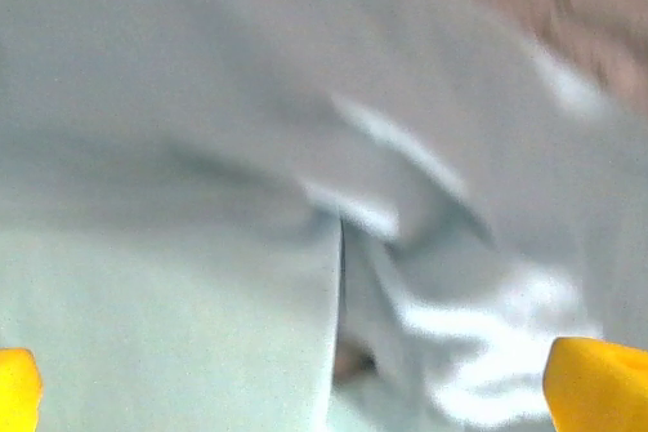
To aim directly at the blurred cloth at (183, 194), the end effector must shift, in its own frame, down.
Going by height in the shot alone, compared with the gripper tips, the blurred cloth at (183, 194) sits higher.
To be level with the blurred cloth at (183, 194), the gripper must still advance 17.5 centimeters.
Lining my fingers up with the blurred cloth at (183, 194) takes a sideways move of 5.5 centimeters left.
